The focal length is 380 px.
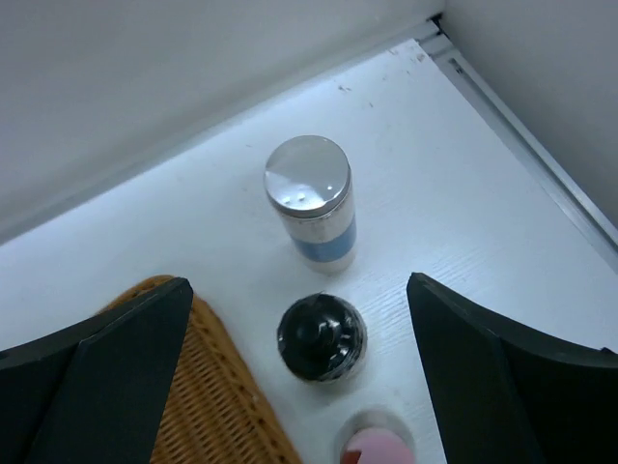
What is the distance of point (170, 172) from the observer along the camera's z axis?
1.477 ft

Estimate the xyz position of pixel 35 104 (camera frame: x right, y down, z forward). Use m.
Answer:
(-0.264, -0.125, 0.359)

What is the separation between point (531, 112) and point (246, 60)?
0.325 metres

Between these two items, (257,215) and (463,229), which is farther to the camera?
(257,215)

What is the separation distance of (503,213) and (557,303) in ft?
0.312

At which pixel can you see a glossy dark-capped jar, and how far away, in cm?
(322,336), 24.3 cm

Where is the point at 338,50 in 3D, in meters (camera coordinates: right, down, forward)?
(0.034, -0.228, 0.467)

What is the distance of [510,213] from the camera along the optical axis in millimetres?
372

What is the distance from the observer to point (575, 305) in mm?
334

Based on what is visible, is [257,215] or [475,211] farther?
[257,215]

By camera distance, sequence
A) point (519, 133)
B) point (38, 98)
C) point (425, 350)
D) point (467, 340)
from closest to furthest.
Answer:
point (467, 340)
point (425, 350)
point (38, 98)
point (519, 133)

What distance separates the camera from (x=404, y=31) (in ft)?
1.577

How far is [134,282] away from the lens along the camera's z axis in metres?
0.404

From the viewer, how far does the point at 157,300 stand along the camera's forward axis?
4.65 inches

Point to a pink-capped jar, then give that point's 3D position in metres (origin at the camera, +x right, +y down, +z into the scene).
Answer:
(377, 449), at (0.040, 0.129, 0.227)

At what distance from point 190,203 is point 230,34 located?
0.183m

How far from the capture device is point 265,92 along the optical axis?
472mm

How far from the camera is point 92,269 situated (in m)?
0.419

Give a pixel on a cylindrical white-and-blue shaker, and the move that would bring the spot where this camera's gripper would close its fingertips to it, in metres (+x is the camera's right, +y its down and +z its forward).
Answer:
[311, 198], offset (0.005, -0.043, 0.096)

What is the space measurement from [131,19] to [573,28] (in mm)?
392
